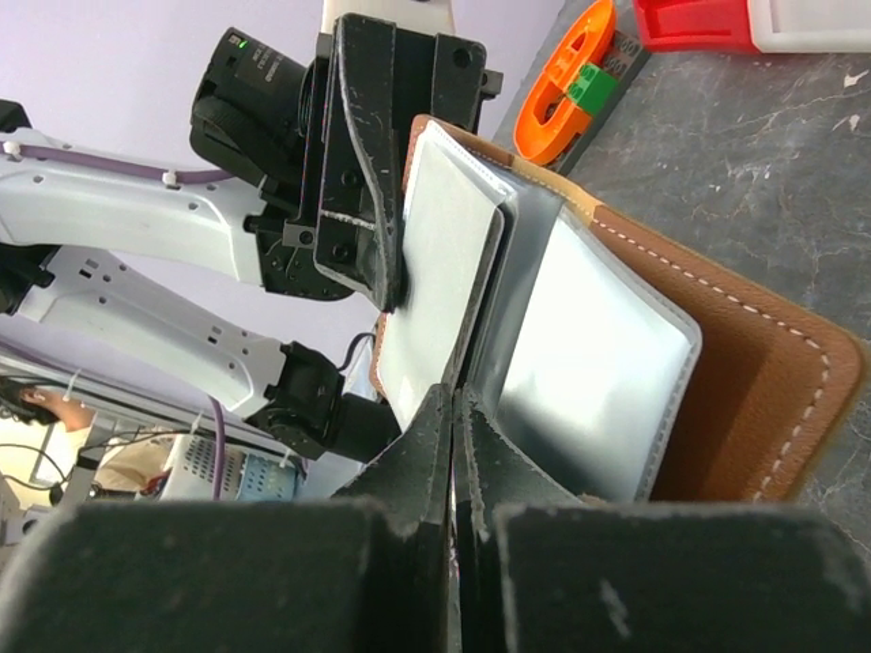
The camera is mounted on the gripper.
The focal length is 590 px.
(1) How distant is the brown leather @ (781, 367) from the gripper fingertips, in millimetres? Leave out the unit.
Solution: 84
